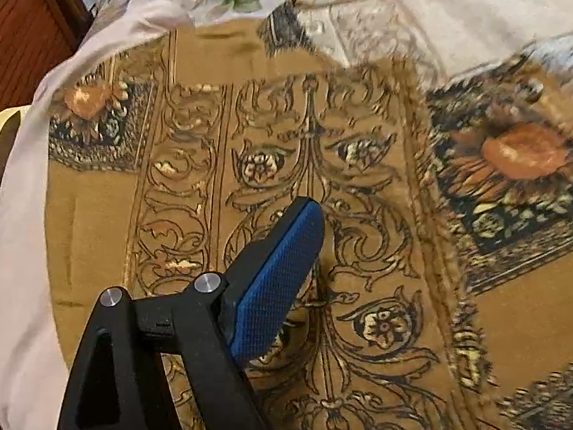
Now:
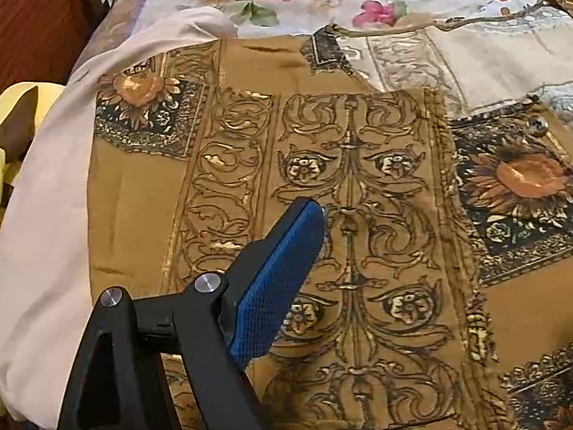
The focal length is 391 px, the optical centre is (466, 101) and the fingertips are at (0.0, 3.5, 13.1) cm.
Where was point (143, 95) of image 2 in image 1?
[92, 106]
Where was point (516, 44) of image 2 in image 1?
out of view
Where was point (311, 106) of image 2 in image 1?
[266, 92]
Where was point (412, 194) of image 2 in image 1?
[382, 186]
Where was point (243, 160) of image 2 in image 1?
[195, 164]
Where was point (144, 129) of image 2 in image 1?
[94, 143]
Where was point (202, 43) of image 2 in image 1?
[151, 39]
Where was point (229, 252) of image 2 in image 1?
[185, 271]
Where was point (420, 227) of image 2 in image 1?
[393, 226]
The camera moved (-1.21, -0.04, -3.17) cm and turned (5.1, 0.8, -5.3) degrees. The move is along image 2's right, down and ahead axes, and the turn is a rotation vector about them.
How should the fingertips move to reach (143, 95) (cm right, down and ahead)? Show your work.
Same point in image 1: (92, 106)
Lens distortion: too large to triangulate
Estimated depth ≈ 15.1 cm
Right of the camera ≈ -16.8 cm
Down from the camera ≈ -0.3 cm
Offset = (right, down, depth) - fingertips = (-16.8, -0.3, 15.1) - (0.0, 3.5, 13.1) = (-16.8, -3.8, 2.0) cm
Between the fingers? no
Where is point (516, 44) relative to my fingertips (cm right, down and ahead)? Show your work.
Same point in image 1: out of view, so can't triangulate
Estimated depth ≈ 25.2 cm
Right of the camera = (x - centre x) × depth / focal length = (516 - 466) × 25.2 / 391 = 3.2 cm
Down from the camera = (y - centre y) × depth / focal length = (44 - 101) × 25.2 / 391 = -3.7 cm
Offset = (right, down, depth) - fingertips = (3.2, -3.7, 25.2) - (0.0, 3.5, 13.1) = (3.2, -7.2, 12.1) cm
Between the fingers? no
